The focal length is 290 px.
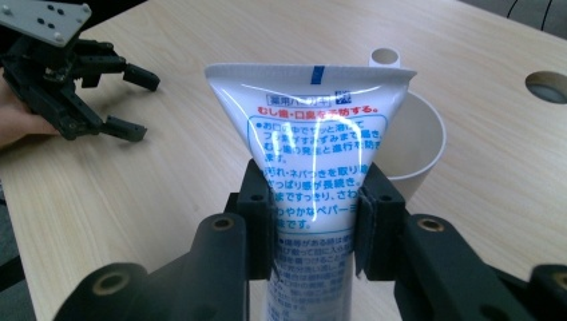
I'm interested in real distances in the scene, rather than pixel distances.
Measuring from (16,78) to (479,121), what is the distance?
44.8cm

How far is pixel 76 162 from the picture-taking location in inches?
12.77

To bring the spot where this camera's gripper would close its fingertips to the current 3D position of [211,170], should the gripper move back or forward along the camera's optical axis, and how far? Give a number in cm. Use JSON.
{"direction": "forward", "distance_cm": 18.5}

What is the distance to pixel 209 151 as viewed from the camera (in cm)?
31.2

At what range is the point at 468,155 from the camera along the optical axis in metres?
0.27

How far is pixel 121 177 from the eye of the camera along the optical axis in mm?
306

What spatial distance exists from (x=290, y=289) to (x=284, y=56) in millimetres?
344

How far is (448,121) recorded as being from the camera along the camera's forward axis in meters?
0.30

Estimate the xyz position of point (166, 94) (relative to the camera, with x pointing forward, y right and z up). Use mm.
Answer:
(370, -149, 84)

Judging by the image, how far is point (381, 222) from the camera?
75mm

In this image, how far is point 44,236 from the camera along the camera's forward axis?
27.8 cm

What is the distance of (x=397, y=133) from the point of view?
0.23 m

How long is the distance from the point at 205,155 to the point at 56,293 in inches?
6.84

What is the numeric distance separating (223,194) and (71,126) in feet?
0.53

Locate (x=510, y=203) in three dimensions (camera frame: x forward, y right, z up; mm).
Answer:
(245, 193, -37)

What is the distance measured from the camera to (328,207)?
83 mm

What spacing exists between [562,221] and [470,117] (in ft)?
0.39

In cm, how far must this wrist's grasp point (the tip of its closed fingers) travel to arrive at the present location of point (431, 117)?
11.9

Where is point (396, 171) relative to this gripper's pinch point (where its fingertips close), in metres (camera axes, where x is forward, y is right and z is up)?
(0.130, 0.086, -0.003)

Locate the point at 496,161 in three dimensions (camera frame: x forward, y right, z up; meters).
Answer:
(0.268, 0.198, -0.001)

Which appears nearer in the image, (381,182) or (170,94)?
(381,182)

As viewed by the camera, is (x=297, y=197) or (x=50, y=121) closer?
(x=297, y=197)

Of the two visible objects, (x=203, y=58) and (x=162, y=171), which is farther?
(x=203, y=58)

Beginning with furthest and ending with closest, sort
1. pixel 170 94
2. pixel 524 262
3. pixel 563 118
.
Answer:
pixel 170 94 > pixel 563 118 > pixel 524 262

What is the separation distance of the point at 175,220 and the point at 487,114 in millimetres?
329

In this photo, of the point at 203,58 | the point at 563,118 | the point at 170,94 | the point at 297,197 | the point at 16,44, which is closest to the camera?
the point at 297,197

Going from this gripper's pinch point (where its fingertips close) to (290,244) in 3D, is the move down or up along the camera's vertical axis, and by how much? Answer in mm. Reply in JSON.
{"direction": "down", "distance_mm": 18}
